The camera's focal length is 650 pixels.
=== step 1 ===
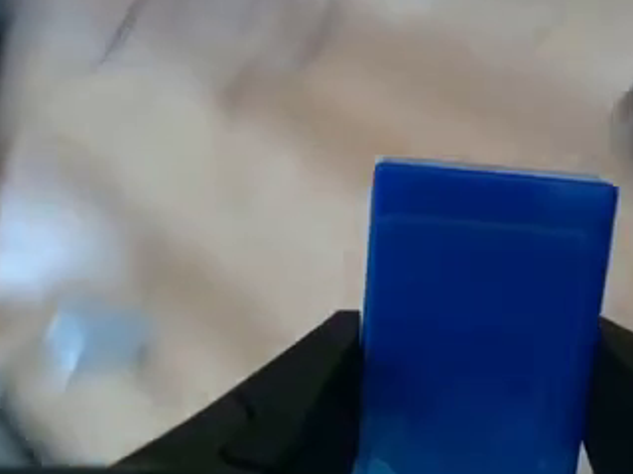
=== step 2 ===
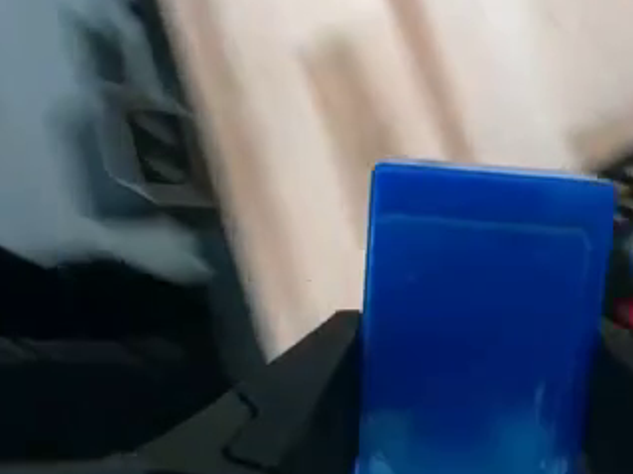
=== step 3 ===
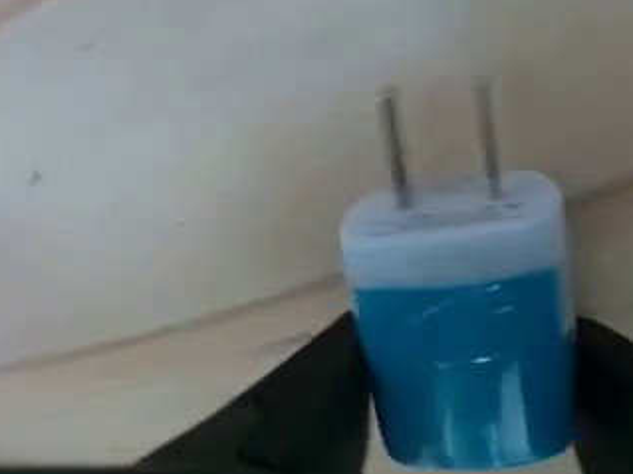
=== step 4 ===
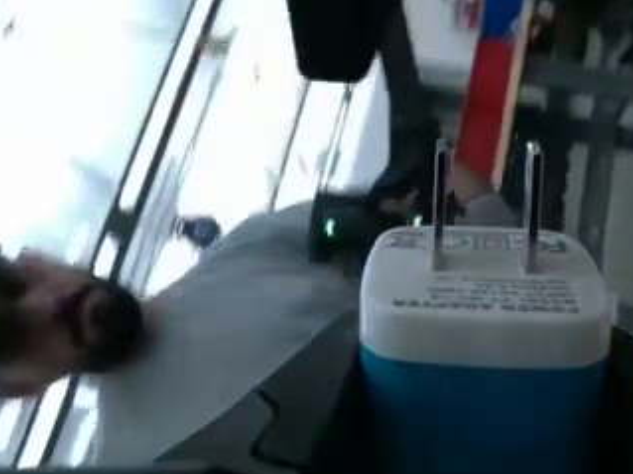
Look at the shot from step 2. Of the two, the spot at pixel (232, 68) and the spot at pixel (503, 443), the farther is the spot at pixel (232, 68).
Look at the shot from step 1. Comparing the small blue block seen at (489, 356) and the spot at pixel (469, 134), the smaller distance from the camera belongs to the small blue block seen at (489, 356).
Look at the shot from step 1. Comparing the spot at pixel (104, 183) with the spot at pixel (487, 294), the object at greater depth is the spot at pixel (104, 183).
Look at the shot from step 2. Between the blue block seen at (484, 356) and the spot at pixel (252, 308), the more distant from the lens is the spot at pixel (252, 308).
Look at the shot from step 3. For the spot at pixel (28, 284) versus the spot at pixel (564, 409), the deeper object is the spot at pixel (28, 284).
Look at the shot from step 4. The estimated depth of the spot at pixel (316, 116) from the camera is 3674 mm.
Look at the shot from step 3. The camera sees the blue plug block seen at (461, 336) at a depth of 83 mm.
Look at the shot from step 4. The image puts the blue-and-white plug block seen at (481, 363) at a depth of 76 mm.
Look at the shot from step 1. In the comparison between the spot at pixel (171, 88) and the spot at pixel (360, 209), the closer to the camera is the spot at pixel (360, 209).
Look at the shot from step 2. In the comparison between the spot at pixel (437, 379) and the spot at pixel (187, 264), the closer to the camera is the spot at pixel (437, 379).
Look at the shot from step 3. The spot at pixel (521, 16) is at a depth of 91 mm.
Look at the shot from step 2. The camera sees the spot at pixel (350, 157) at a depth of 246 mm.
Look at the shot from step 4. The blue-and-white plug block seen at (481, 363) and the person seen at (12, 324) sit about 740 mm from each other.
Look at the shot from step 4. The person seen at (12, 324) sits 731 mm from the camera.
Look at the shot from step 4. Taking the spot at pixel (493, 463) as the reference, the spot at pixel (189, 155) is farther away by 3090 mm.
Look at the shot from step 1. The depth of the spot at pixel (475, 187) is 87 mm.
